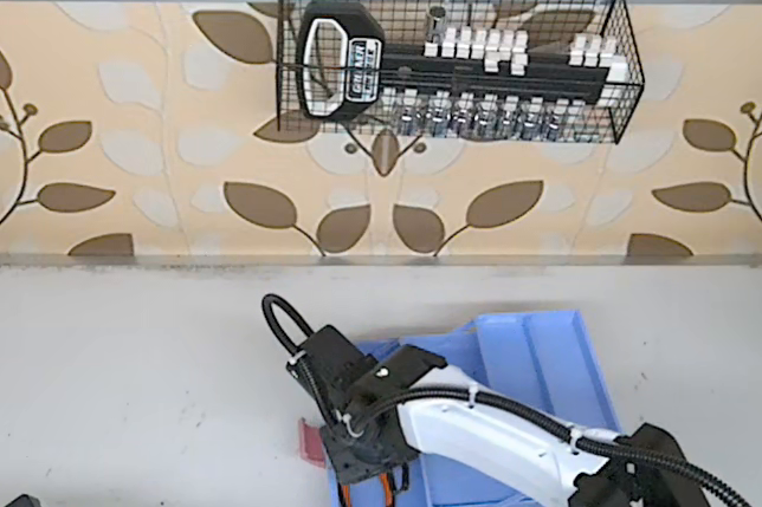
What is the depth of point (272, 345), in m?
0.807
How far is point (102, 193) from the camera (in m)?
1.177
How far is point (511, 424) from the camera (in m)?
0.647
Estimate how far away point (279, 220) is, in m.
1.214
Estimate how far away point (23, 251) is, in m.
1.269
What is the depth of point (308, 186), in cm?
116.8
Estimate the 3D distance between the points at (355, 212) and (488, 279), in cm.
20.8
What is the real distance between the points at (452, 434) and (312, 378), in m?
0.172
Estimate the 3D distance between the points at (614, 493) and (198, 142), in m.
0.728
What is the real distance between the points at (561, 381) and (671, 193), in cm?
39.2
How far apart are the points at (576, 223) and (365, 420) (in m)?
0.640
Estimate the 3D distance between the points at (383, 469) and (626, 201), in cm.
56.2
